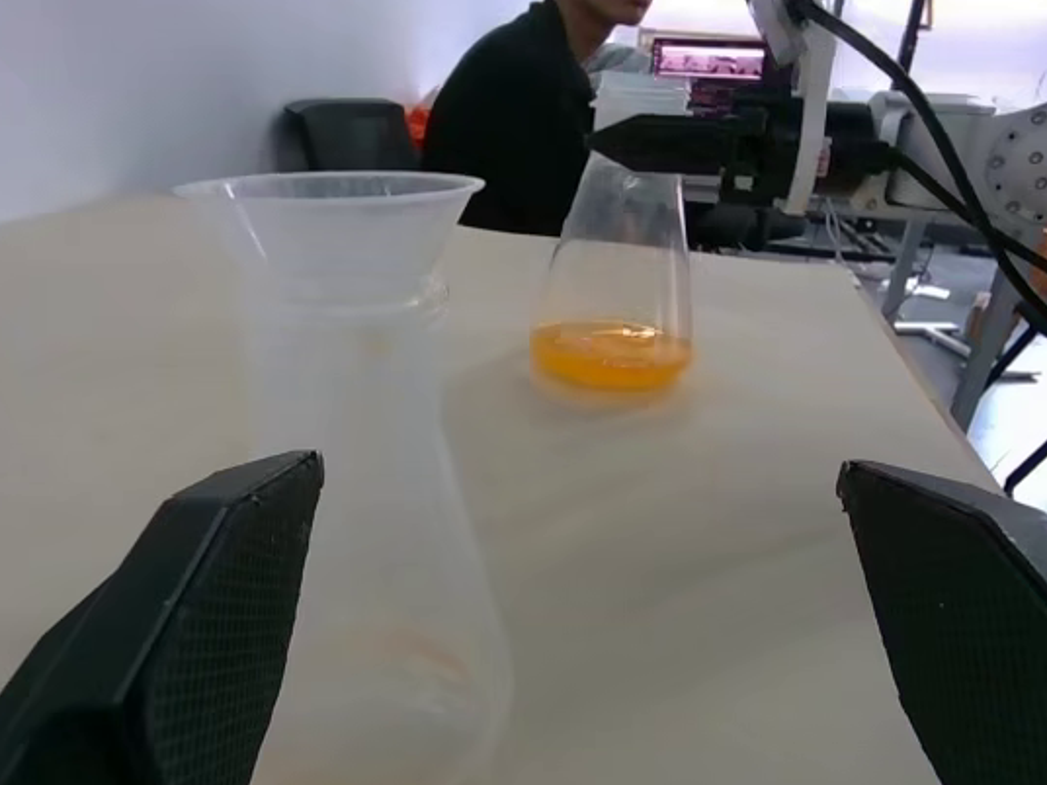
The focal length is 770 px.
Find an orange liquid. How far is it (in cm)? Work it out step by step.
Pixel: (600, 354)
Opposite edges: (534, 356), (692, 356)
Span in pixels = 692 - 534 = 158 px
Real span ≈ 8.8 cm
Distance = focal length × real span / span in pixels = 770 × 8.8 / 158 = 42.9 cm
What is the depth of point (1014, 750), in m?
0.067
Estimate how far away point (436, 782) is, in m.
0.199
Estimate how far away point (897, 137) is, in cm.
32.3
